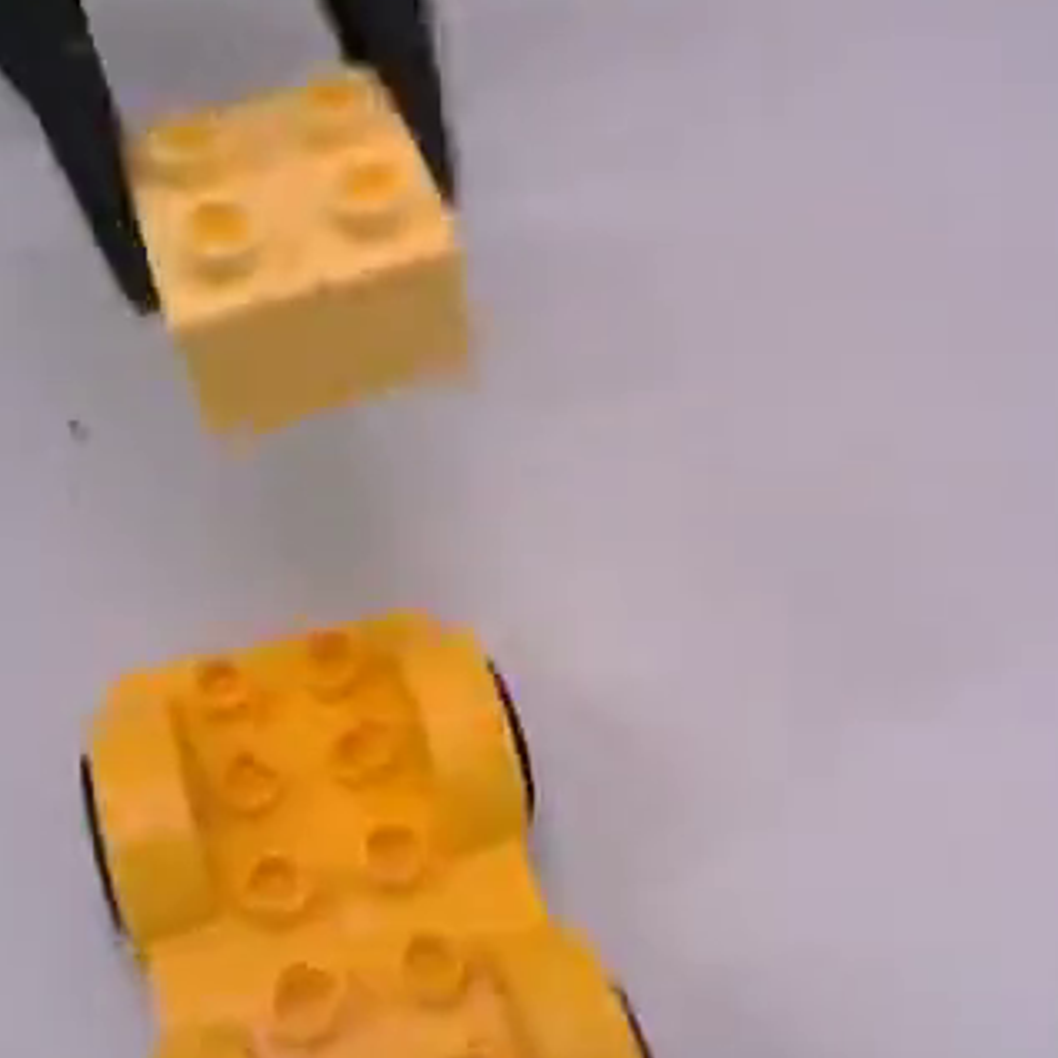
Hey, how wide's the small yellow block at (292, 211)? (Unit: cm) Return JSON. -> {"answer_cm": 3.1}
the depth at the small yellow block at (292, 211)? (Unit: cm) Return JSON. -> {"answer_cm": 14.1}
